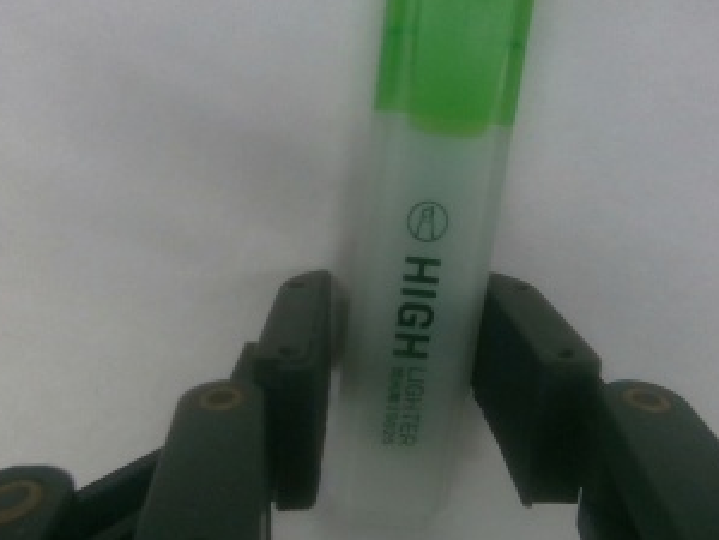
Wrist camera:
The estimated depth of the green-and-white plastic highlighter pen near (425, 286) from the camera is 0.08 m.
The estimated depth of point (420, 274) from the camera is 0.08 m.
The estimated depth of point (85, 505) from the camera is 0.06 m.
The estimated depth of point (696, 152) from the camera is 0.11 m.
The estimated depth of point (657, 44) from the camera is 0.10 m.
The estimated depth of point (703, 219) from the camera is 0.11 m.
